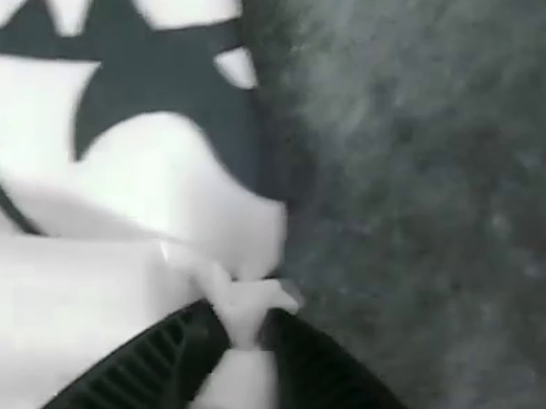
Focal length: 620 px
The distance from the camera to the point at (459, 159) is 129 mm.
The point at (137, 71) appears at a camera distance of 118 mm.
The distance from the camera to the point at (7, 376) is 124 mm.
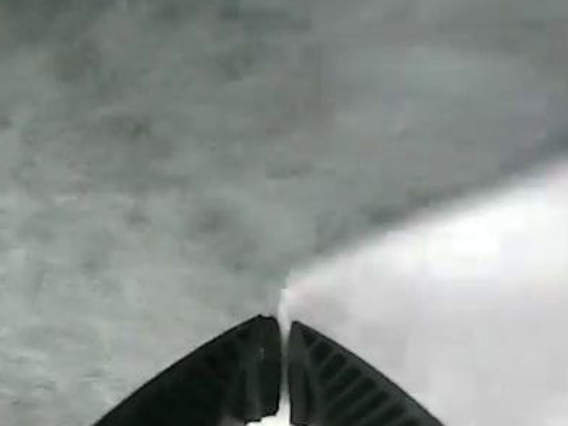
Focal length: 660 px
The distance from the camera to the point at (473, 422) is 132 mm.
The point at (340, 48) appears at a camera distance of 97 mm.
The distance from the camera to the point at (133, 115) is 110 mm.
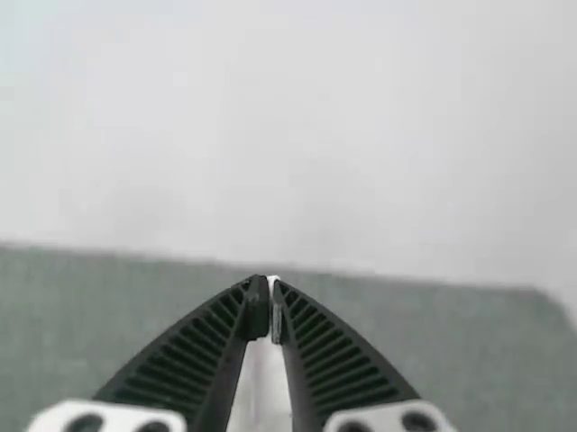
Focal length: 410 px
The distance from the camera to the point at (491, 400) is 434 mm.
The point at (431, 79) appears at a camera distance of 417 mm.
The distance from the camera to the point at (404, 247) is 544 mm.
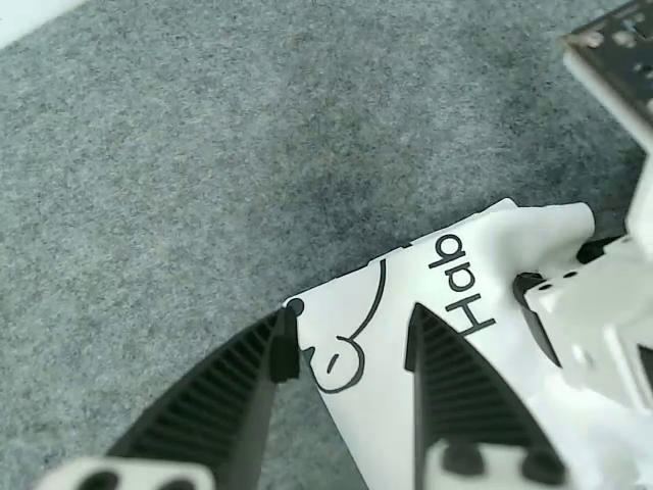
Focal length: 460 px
The distance from the camera to the point at (364, 34) is 273 mm.
The point at (3, 456) appears at a camera distance of 230 mm.
The distance from the camera to the point at (161, 237) is 251 mm.
